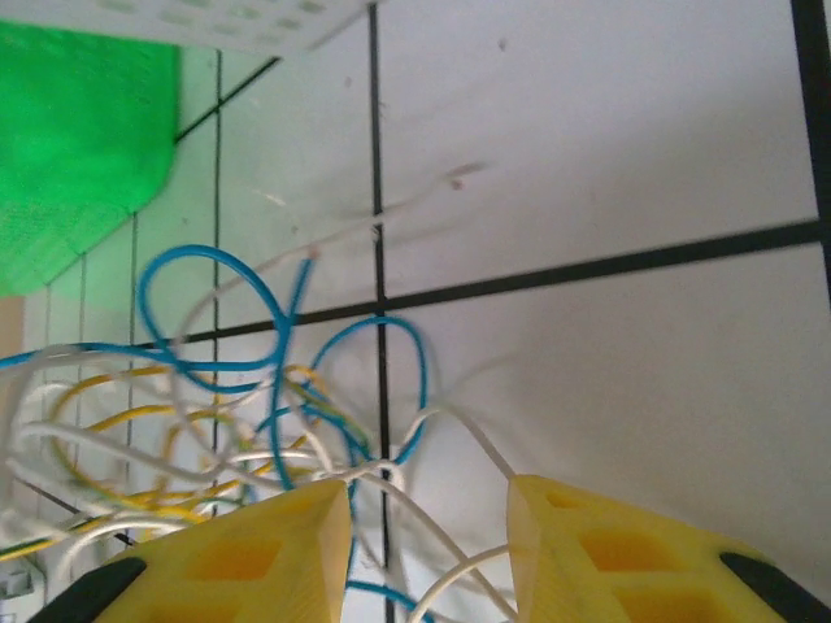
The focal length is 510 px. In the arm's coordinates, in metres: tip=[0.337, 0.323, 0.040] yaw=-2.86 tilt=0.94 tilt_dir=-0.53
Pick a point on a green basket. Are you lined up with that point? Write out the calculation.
Green basket: at (87, 100)
Spot straight below the gripper: (509, 487)
Error right in the picture ≈ -0.161 m
Error up in the picture ≈ 0.143 m
Picture right, in the arm's axes = (cos(yaw), sin(yaw)) = (cos(-2.86), sin(-2.86)) = (-0.961, -0.278)
Picture up, in the arm's axes = (-sin(yaw), cos(yaw)) = (0.278, -0.961)
Move = error right · picture right + error up · picture up = -0.161 · (-0.961, -0.278) + 0.143 · (0.278, -0.961) = (0.194, -0.093) m
Target = tip + move = (0.337, 0.323) + (0.194, -0.093) = (0.531, 0.230) m
Length of the move = √(0.194² + (-0.093)²) = 0.215 m
Lined up (within 0.02 m)? 0.215 ≥ 0.02, so no
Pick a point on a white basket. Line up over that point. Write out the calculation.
White basket: at (266, 26)
Spot straight below the gripper: (509, 487)
Error right in the picture ≈ -0.054 m
Error up in the picture ≈ 0.126 m
Picture right, in the arm's axes = (cos(yaw), sin(yaw)) = (cos(-2.86), sin(-2.86)) = (-0.961, -0.278)
Picture up, in the arm's axes = (-sin(yaw), cos(yaw)) = (0.278, -0.961)
Move = error right · picture right + error up · picture up = -0.054 · (-0.961, -0.278) + 0.126 · (0.278, -0.961) = (0.087, -0.106) m
Target = tip + move = (0.337, 0.323) + (0.087, -0.106) = (0.424, 0.217) m
Length of the move = √(0.087² + (-0.106)²) = 0.137 m
Lined up already (within 0.02 m)? 0.137 ≥ 0.02, so no
